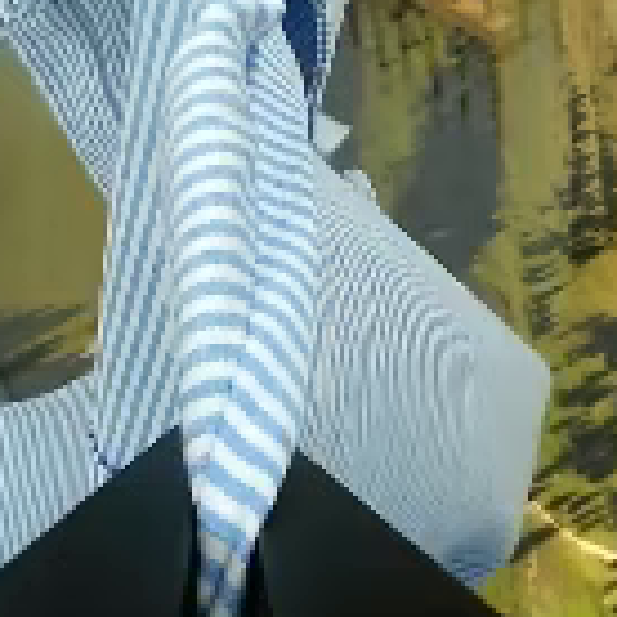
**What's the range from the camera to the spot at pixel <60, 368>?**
28.1 in

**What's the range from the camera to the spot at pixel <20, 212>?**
33.3 in

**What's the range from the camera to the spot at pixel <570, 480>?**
27.7 in

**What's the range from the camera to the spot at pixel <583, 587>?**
25.7 in

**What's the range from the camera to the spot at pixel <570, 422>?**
28.8 in

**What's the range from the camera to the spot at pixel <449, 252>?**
34.2 in

